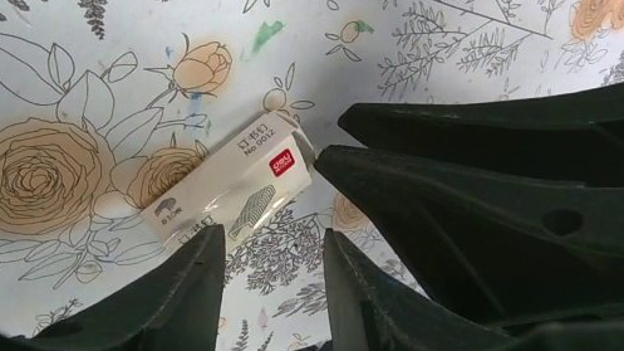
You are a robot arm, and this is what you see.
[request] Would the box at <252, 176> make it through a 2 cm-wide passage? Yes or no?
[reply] no
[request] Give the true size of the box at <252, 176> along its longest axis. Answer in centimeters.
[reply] 5.8
